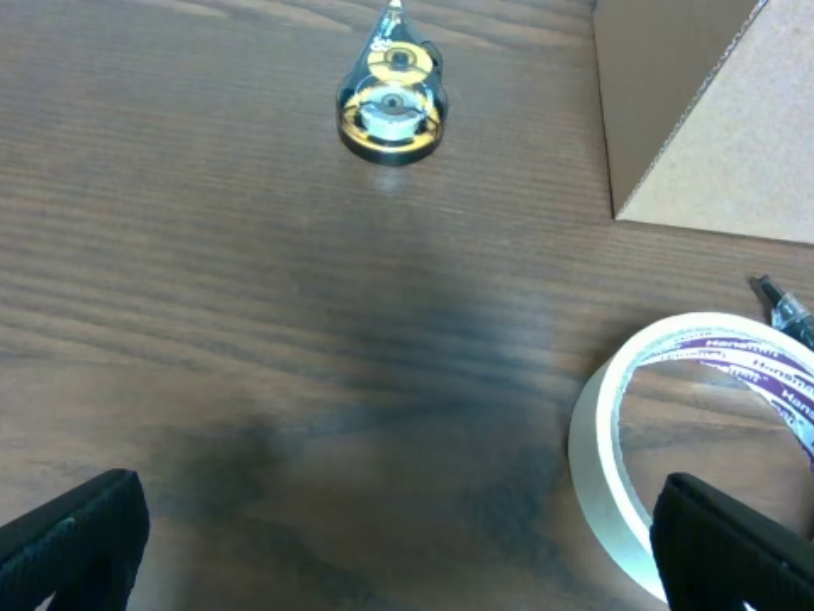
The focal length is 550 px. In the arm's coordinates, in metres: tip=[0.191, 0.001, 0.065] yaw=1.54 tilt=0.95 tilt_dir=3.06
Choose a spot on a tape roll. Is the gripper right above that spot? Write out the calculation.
Tape roll: at (718, 340)
Going straight down, the gripper lands at: (374, 543)
Offset right in the picture ≈ 0.111 m
Offset up in the picture ≈ 0.061 m
Picture right, in the arm's axes = (cos(yaw), sin(yaw)) = (cos(1.54), sin(1.54)) = (0.031, 1.000)
Picture up, in the arm's axes = (-sin(yaw), cos(yaw)) = (-1.000, 0.031)
Move = offset right × picture right + offset up × picture up = 0.111 × (0.031, 1.000) + 0.061 × (-1.000, 0.031) = (-0.058, 0.113) m
Target = tip + move = (0.191, 0.001) + (-0.058, 0.113) = (0.133, 0.114) m
Length of the move = √((-0.058)² + 0.113²) = 0.127 m
Lined up (within 0.02 m)? 0.127 ≥ 0.02, so no
